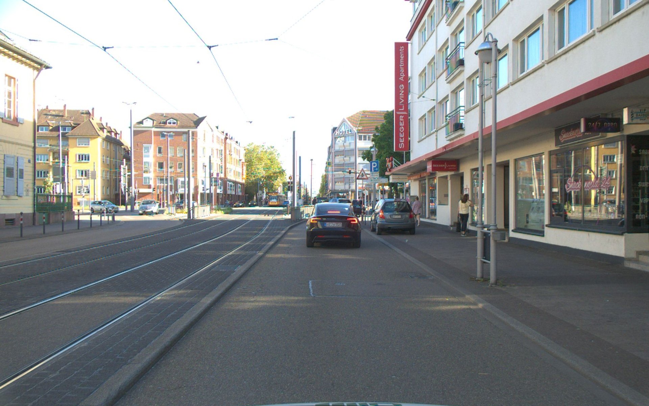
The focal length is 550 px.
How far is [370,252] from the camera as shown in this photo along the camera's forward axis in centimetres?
1654

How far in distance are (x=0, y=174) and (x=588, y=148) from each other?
2718 centimetres

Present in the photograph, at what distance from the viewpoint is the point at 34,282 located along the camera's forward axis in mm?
9580

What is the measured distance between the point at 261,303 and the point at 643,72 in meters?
6.97

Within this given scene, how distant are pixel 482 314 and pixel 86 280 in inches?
274

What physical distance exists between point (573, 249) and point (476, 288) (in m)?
6.39

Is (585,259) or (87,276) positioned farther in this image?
(585,259)

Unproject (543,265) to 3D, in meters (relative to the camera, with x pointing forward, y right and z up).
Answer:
(12.58, 4.92, -1.45)

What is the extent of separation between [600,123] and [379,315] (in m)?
7.69

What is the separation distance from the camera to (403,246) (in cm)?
1851

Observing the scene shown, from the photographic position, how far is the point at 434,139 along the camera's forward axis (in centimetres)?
3214

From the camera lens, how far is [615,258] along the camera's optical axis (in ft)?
41.3

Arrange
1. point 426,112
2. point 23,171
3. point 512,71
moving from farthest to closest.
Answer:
1. point 426,112
2. point 23,171
3. point 512,71

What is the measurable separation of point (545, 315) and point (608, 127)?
6434 millimetres

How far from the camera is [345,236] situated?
16.9m

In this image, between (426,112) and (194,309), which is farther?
(426,112)

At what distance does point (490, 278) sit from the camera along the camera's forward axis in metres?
10.6

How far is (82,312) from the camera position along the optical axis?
23.0 ft

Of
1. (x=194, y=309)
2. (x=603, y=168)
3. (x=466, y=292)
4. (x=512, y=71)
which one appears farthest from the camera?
(x=512, y=71)

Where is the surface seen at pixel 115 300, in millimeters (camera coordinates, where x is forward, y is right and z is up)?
(7923, -3112, -1394)

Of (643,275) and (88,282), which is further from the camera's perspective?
(643,275)

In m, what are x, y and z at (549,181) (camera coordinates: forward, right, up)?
(16.13, 6.49, 0.52)

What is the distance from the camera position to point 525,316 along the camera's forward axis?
7.32 metres
